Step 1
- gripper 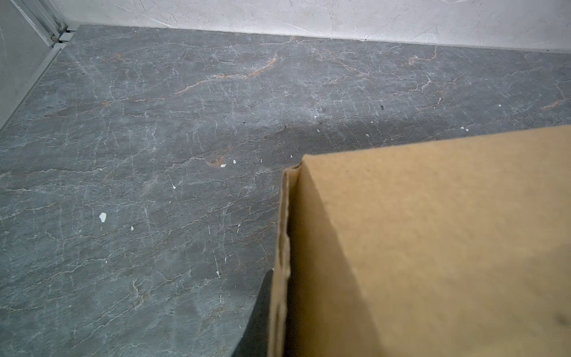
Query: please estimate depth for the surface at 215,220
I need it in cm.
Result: roughly 21.7 cm
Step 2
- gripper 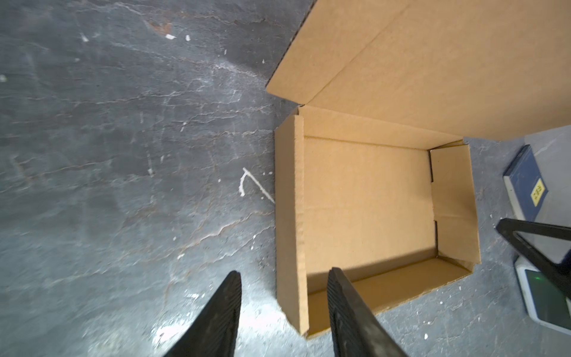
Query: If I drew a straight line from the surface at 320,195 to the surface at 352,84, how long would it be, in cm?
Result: roughly 12.5 cm
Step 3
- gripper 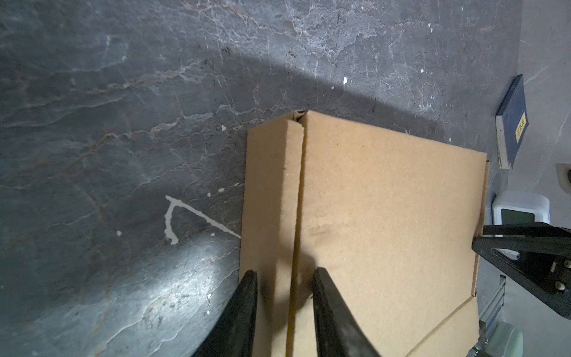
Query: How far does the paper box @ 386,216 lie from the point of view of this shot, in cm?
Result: roughly 12.4 cm
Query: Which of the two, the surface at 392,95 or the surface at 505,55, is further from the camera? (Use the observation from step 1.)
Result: the surface at 505,55
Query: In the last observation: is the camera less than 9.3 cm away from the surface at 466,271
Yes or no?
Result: no
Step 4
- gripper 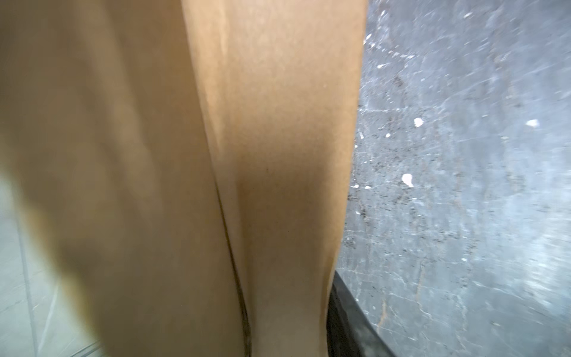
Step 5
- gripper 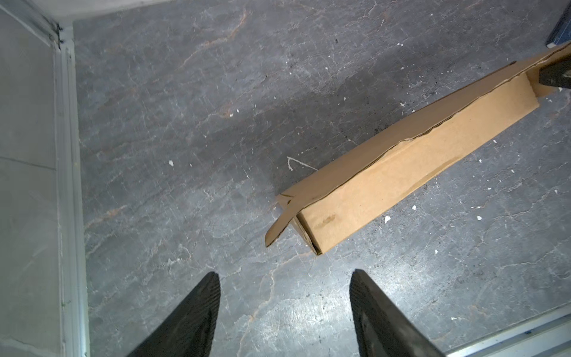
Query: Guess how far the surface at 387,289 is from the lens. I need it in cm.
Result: roughly 31.4 cm
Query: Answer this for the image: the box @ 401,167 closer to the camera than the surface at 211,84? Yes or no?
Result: yes
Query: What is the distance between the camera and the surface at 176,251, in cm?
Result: roughly 31.7 cm
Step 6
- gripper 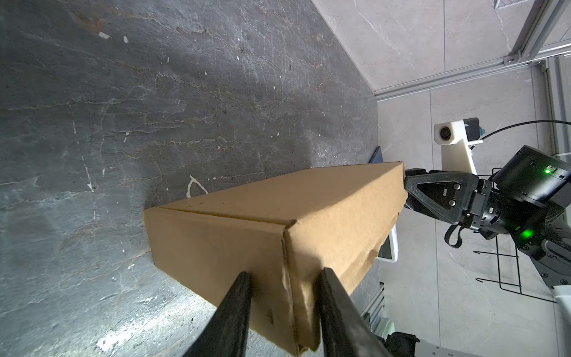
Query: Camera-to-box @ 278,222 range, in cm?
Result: roughly 8.6 cm
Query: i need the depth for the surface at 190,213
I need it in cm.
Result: roughly 13.2 cm
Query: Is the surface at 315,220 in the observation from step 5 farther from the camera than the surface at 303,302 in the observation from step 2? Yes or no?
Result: yes
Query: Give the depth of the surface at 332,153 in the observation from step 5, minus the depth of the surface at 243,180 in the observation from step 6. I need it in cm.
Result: 9.4 cm
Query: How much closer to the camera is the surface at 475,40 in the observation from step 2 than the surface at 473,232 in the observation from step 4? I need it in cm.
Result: 8.4 cm
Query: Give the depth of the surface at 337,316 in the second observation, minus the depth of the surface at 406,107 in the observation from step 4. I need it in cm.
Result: -12.4 cm
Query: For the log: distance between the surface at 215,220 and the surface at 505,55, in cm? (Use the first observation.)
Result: roughly 65.0 cm
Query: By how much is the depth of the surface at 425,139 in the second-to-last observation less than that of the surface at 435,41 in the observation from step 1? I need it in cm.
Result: 26.1 cm
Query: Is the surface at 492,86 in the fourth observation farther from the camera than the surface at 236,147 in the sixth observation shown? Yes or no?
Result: no
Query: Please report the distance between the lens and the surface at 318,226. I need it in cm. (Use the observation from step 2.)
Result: roughly 21.9 cm
